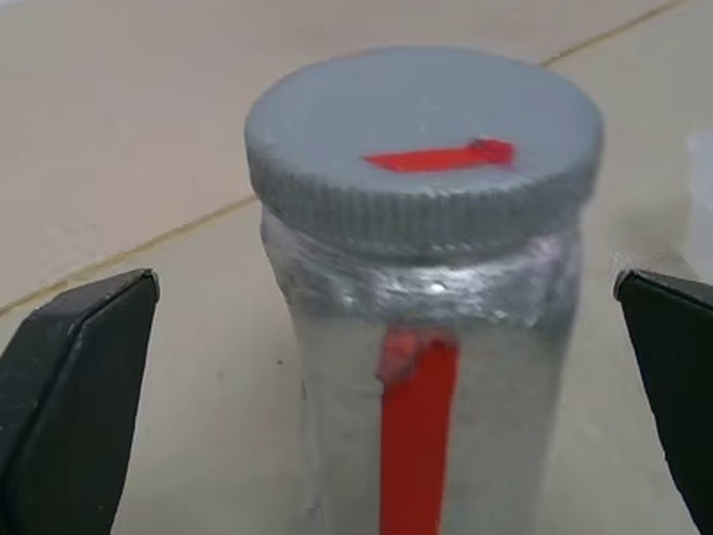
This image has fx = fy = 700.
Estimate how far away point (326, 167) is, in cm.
8.0
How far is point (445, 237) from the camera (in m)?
0.080
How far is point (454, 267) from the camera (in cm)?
8.2
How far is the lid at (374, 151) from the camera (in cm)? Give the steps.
Actual span ≈ 4.4 cm
Edge pixels: (248, 151), (598, 151)
Span in the image = 598 − 248 = 350 px
Depth = focal length × actual span ÷ span in the image = 700 × 4.4 ÷ 350 = 8.8 cm
